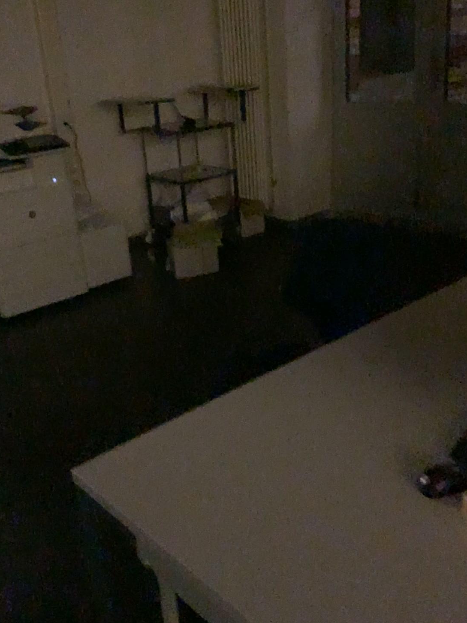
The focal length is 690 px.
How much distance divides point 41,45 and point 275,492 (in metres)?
4.19

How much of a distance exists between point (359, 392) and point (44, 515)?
4.39 feet

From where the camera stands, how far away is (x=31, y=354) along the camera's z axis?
11.8ft

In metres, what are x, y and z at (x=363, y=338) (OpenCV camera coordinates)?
(0.33, 0.07, 1.80)

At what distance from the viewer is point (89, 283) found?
4.44 m

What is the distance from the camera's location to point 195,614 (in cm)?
135

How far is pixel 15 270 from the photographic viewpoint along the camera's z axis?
404 centimetres

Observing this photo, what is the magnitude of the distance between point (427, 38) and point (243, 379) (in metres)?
3.25

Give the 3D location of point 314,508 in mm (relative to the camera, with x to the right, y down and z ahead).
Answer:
(137, 332, 1176)

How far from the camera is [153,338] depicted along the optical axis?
11.9 feet

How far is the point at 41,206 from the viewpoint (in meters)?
4.03

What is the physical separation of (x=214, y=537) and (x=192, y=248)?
3.60 m

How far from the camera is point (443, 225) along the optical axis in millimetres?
4919

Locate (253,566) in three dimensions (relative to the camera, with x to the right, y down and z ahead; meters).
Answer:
(0.03, 0.39, 1.06)

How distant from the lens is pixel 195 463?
1318 mm

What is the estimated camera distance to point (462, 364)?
162 cm

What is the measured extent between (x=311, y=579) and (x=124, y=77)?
4.52 meters
